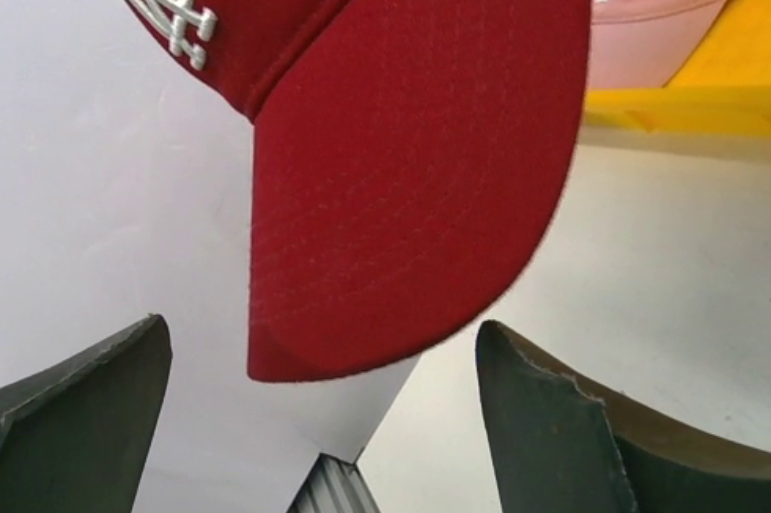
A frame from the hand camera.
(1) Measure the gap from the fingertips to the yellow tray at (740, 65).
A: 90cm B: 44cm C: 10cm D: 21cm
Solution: B
